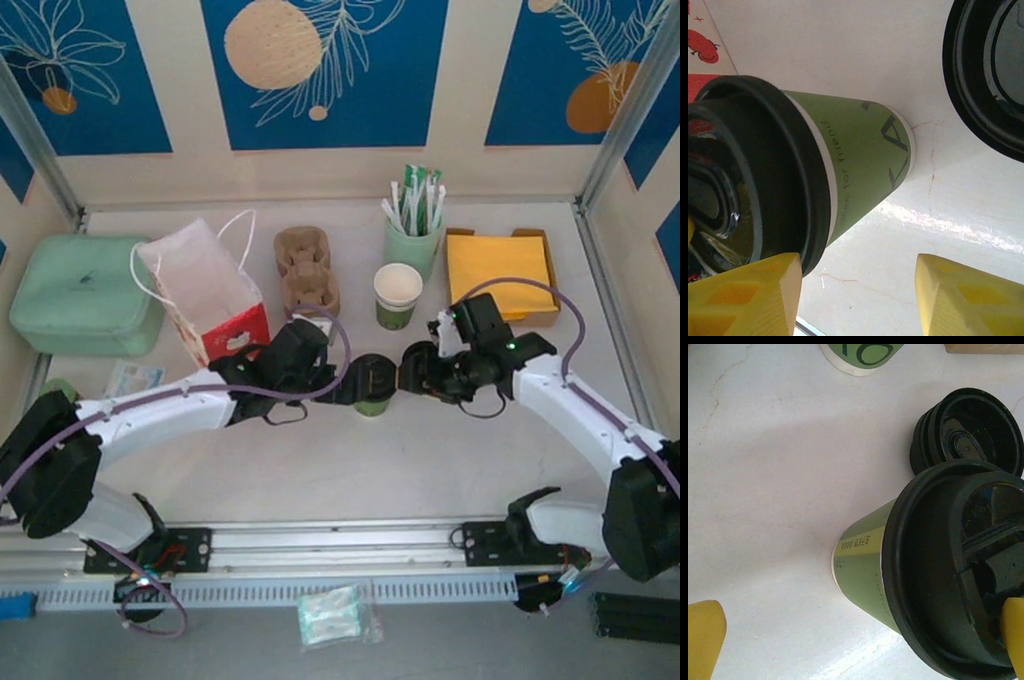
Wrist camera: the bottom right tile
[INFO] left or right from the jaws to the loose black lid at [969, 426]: right
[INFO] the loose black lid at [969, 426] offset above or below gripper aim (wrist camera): up: 0.036 m
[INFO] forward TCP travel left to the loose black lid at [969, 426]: 0.176 m
